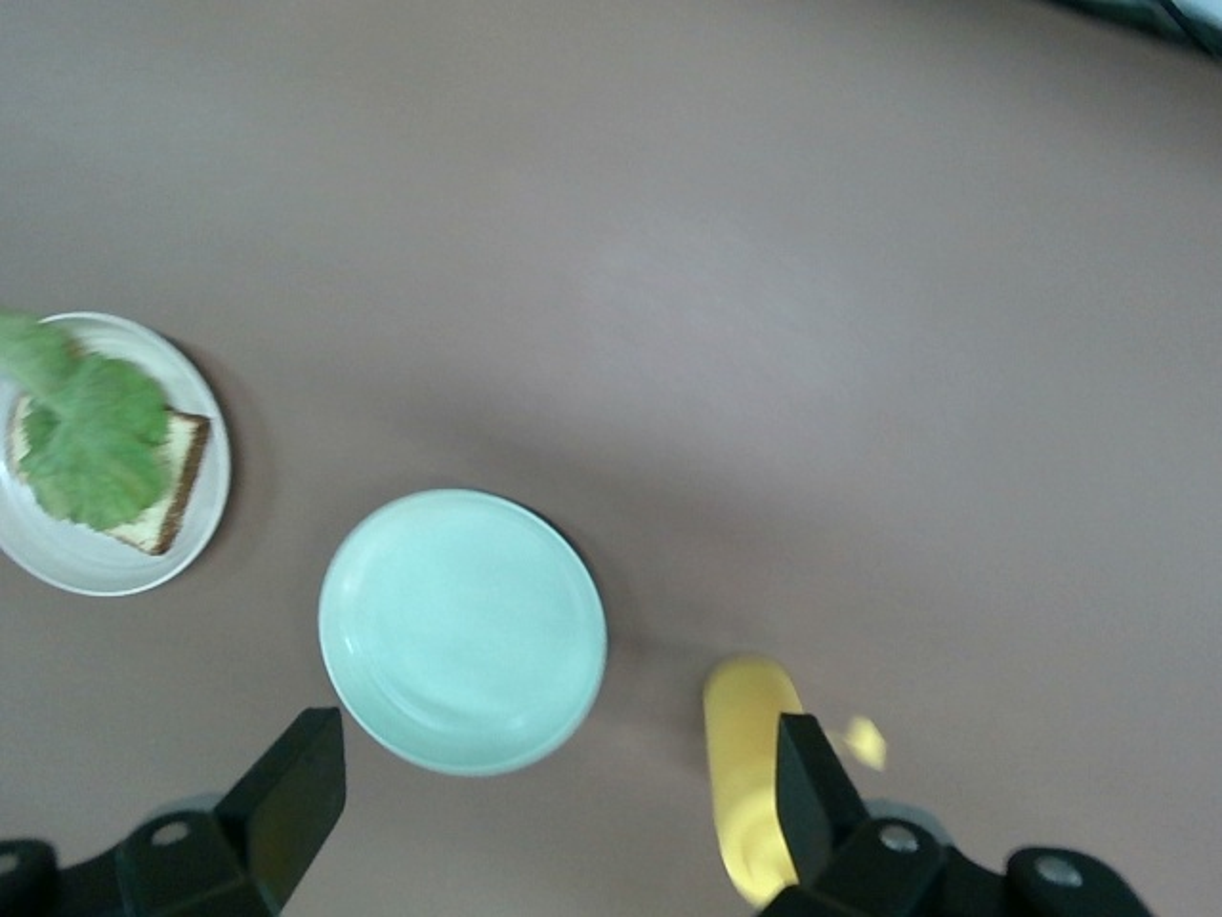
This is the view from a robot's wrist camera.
(1) To start with the leftmost of the two items in the image, which should the arm pick up, the yellow plastic squeeze bottle near column 749, row 688 or the lettuce near column 96, row 472?
Solution: the lettuce
(2) If this photo were mirrored left-to-right, would the lettuce near column 96, row 472 then appear to the right of the yellow plastic squeeze bottle near column 749, row 688?
Solution: yes
